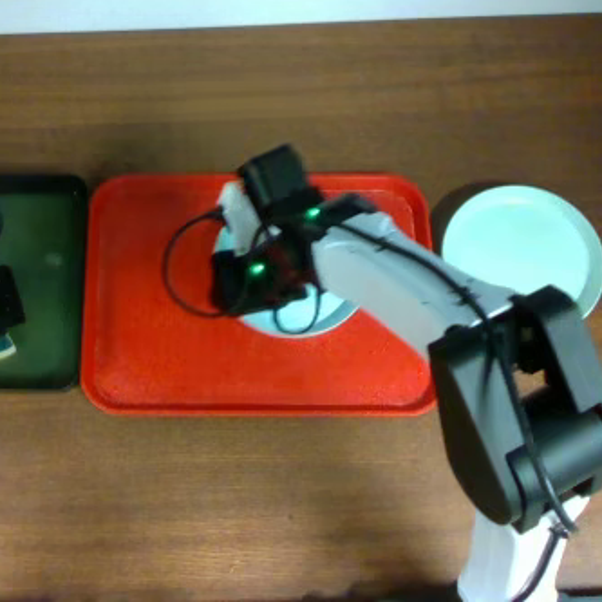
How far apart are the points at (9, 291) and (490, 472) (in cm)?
51.6
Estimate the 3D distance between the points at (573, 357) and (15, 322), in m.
0.532
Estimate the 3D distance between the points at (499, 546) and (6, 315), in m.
0.503
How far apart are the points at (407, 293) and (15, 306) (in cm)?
43.0
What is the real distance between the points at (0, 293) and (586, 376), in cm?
55.6
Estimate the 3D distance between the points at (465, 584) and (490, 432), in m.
0.250
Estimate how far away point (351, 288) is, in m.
0.639
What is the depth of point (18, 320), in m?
0.840
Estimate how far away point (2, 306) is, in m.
0.842
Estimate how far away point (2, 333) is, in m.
0.858
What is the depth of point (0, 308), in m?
0.842
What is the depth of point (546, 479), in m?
0.494
